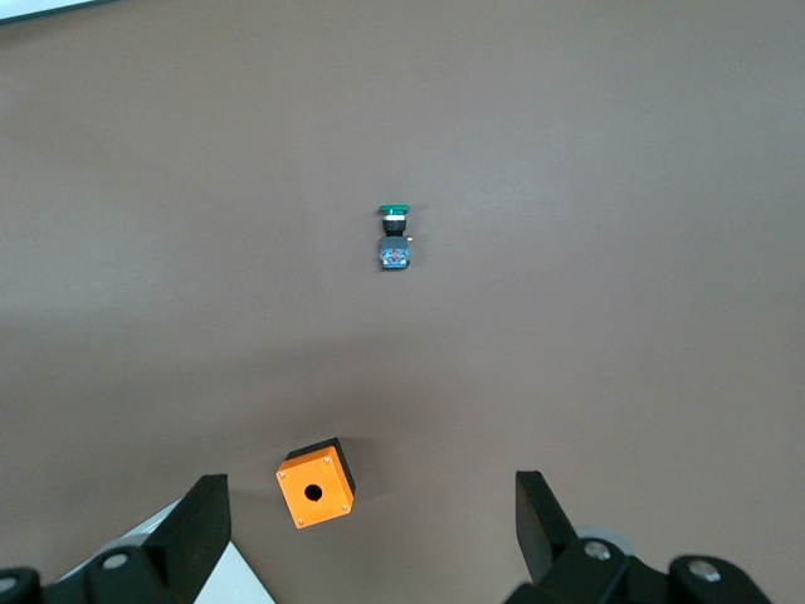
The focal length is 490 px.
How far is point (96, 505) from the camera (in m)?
0.672
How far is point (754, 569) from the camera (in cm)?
66.6
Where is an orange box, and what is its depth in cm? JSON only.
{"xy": [315, 477], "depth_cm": 59.6}
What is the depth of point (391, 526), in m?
0.668
